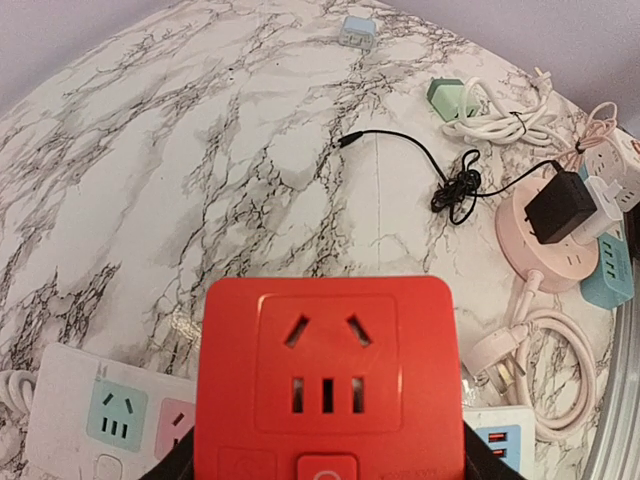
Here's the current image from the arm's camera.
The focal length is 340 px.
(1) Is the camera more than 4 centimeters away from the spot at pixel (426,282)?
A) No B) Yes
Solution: B
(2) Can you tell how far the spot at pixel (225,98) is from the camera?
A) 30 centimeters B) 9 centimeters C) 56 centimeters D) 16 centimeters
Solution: A
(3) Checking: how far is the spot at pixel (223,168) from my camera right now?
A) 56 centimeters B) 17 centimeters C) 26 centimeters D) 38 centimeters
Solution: C
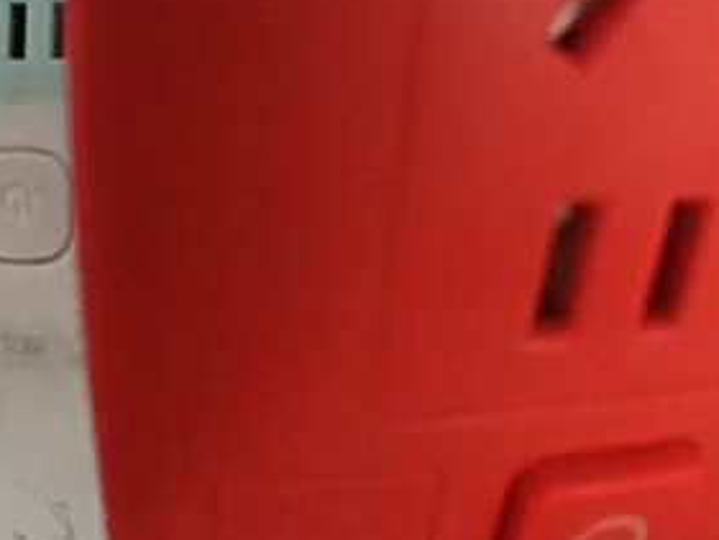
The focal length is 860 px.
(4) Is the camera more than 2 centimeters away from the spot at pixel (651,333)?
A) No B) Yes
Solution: B
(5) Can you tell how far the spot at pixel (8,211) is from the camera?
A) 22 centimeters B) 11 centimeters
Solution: B
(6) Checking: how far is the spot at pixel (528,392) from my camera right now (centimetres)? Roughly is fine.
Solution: 4 centimeters
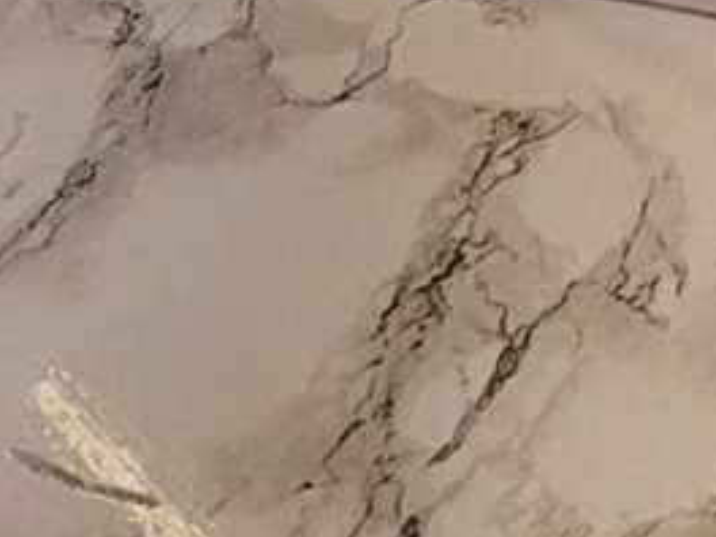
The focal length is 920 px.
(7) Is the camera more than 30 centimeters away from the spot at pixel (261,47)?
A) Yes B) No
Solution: B
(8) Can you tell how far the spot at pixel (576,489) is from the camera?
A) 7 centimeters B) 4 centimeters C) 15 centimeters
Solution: C
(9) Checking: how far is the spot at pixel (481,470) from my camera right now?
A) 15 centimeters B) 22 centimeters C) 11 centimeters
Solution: A
